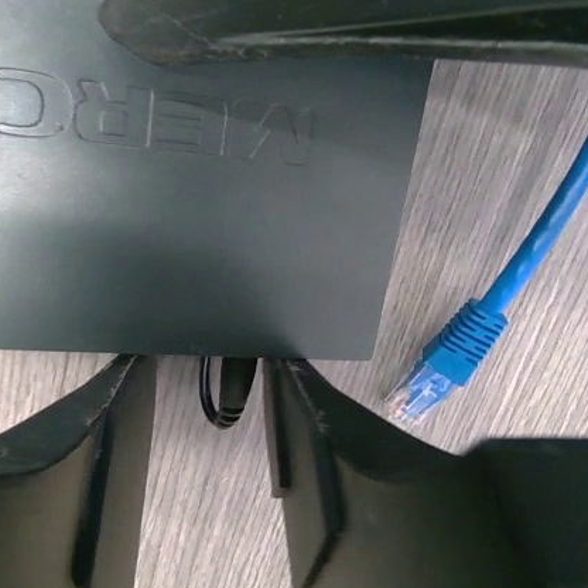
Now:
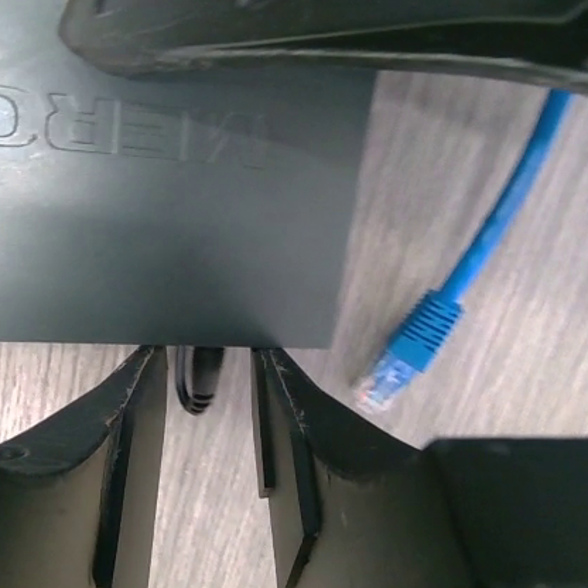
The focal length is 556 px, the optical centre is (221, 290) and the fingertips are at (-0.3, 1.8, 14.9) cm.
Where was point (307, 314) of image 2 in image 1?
[345, 323]
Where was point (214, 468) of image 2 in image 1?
[236, 483]
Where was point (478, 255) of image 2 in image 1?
[527, 262]
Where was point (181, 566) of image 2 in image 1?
[198, 584]
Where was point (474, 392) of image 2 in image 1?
[510, 406]
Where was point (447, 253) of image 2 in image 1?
[490, 260]
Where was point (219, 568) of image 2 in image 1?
out of view
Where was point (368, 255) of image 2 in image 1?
[405, 260]
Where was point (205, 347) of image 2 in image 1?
[235, 357]
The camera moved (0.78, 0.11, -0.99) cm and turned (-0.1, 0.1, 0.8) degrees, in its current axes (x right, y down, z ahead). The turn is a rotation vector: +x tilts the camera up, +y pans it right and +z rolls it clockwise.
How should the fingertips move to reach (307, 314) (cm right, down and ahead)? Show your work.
Match in image 1: (345, 323)
Lens distortion: small
With the camera's turn undone = (345, 323) rotated by (0.1, -0.1, -0.8) degrees = (344, 320)
Parallax in x = 344 - 307 = 37 px
Pixels from centre = 344 - 221 = 123 px
Depth = (focal length · move right - pixels from centre · move ahead) / parallax = (556 · 0.78 - 123 · (-0.99)) / 37 = (433.68 - (-121.77)) / 37 = 555.45 / 37 = 15.0 cm
Right of the camera = (x - centre x) · depth / focal length = (307 - 221) · 15.0 / 556 = 2.3 cm
Down from the camera = (y - centre y) · depth / focal length = (314 - 290) · 15.0 / 556 = 0.6 cm
Offset = (right, down, depth) - fingertips = (2.3, 0.6, 15.0) - (-0.3, 1.8, 14.9) = (2.6, -1.2, 0.1) cm
Would closing now pinch that exact spot? maybe
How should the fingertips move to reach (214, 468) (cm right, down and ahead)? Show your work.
Match in image 1: (236, 483)
Lens distortion: small
With the camera's turn undone = (236, 483) rotated by (0.1, -0.1, -0.8) degrees = (238, 482)
Parallax in x = 238 - 214 = 24 px
Pixels from centre = 238 - 221 = 17 px
Depth = (focal length · move right - pixels from centre · move ahead) / parallax = (556 · 0.78 - 17 · (-0.99)) / 24 = (433.68 - (-16.83)) / 24 = 450.51 / 24 = 18.8 cm
Right of the camera = (x - centre x) · depth / focal length = (214 - 221) · 18.8 / 556 = -0.2 cm
Down from the camera = (y - centre y) · depth / focal length = (468 - 290) · 18.8 / 556 = 6.0 cm
Offset = (right, down, depth) - fingertips = (-0.2, 6.0, 18.8) - (-0.3, 1.8, 14.9) = (0.1, 4.2, 3.9) cm
Would closing now pinch that exact spot? no
